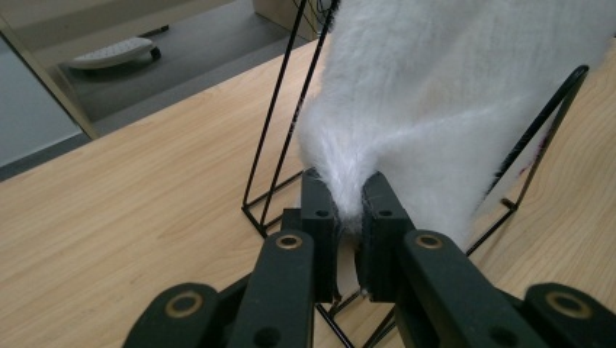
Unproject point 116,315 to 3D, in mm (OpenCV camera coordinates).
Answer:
(-148, 109, 241)

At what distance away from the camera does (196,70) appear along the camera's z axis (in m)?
1.580

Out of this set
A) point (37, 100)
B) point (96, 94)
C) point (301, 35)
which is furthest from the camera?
point (301, 35)

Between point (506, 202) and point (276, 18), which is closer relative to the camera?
point (506, 202)

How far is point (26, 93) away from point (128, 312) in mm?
1210

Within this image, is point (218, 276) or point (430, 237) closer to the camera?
point (430, 237)

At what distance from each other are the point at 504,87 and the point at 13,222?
0.415 metres

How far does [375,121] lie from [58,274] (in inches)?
12.03

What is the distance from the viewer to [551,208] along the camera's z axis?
27.8 cm

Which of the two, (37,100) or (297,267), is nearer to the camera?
(297,267)

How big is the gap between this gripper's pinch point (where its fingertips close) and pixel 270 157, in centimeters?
23.3

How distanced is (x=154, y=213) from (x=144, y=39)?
1.664m

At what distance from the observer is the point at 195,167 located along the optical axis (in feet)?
1.110

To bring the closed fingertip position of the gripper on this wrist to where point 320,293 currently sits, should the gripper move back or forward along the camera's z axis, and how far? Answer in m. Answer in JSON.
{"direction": "back", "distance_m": 0.031}

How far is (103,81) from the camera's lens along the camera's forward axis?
1573mm

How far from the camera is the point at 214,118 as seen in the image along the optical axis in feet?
1.281

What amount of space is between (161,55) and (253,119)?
161.4cm

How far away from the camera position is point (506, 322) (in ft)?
0.152

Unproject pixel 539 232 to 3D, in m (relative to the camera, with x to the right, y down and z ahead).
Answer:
(0.195, 0.049, 0.263)

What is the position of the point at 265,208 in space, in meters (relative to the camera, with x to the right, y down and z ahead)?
(-0.037, 0.029, 0.269)

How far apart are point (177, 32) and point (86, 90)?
0.631m

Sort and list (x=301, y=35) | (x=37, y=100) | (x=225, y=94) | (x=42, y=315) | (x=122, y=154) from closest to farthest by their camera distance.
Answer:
(x=42, y=315) → (x=122, y=154) → (x=225, y=94) → (x=37, y=100) → (x=301, y=35)

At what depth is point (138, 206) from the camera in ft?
1.012

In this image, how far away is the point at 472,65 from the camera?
107 mm

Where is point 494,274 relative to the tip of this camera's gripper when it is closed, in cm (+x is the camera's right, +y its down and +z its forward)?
(13.5, 7.1, 13.0)

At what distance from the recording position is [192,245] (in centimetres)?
27.6

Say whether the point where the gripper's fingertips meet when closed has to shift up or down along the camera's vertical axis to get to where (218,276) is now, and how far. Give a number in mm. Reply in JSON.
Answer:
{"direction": "down", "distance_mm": 76}
